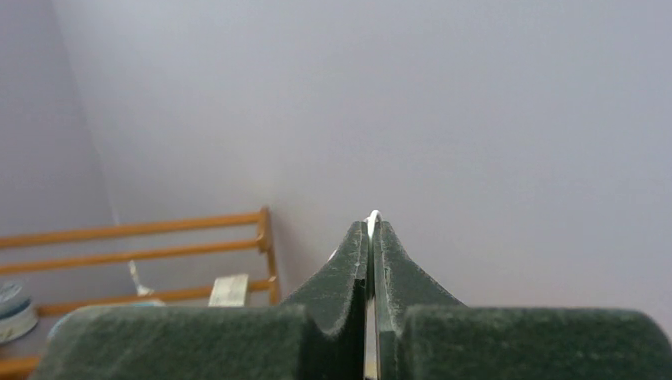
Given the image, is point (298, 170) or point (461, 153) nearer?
point (461, 153)

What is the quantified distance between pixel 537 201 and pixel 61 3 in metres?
0.83

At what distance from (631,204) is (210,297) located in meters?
0.62

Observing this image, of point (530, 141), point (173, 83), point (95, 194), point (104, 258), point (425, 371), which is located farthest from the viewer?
point (95, 194)

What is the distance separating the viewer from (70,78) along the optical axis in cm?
83.0

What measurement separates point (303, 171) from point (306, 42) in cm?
19.9

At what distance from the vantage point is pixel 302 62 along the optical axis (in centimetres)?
62.1

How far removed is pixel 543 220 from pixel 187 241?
53.4 centimetres

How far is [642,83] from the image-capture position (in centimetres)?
46.2

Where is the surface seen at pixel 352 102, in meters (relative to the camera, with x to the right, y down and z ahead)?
(0.024, -0.124, 0.614)

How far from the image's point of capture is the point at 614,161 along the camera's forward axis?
0.51 metres

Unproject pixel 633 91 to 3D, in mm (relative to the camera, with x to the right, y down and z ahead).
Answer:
(344, -114, 469)

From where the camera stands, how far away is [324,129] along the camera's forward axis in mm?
651

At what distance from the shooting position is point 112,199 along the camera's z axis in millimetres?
938

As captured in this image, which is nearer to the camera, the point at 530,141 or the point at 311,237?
the point at 530,141

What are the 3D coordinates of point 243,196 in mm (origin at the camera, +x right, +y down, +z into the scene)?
(-159, 11, 775)

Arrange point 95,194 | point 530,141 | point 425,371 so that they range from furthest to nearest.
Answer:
point 95,194 → point 530,141 → point 425,371

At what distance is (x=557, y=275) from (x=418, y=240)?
20.7cm

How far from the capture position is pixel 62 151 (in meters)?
0.84

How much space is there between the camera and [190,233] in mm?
722

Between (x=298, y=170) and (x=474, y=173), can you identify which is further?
(x=298, y=170)

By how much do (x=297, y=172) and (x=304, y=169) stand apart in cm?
1.5

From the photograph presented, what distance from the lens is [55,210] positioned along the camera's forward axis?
0.85 m
